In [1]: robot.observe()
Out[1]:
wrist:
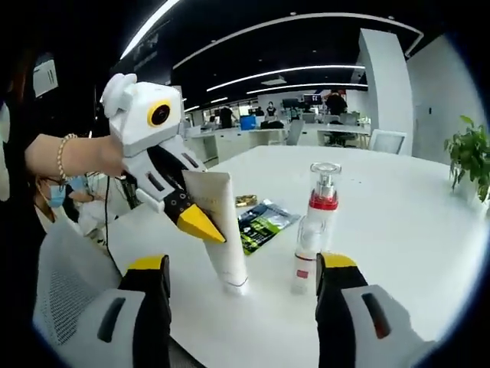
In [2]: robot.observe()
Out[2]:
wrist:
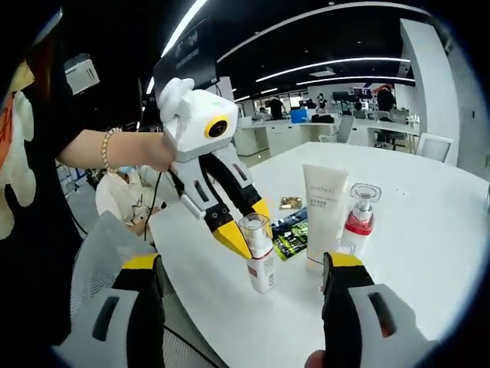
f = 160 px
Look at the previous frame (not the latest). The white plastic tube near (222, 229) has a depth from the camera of 151 millimeters.
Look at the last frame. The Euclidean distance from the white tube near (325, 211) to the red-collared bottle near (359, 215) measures 46 millimeters.
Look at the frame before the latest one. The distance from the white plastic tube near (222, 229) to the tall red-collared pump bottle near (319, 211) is 115 millimeters.
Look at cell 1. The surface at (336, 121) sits 3108 millimeters from the camera.
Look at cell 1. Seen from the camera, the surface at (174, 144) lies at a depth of 176 millimeters.
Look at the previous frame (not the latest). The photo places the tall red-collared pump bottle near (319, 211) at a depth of 177 millimeters.
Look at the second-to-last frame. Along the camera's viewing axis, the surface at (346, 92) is 4426 millimeters out.
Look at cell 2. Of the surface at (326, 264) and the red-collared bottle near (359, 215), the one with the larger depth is the red-collared bottle near (359, 215).
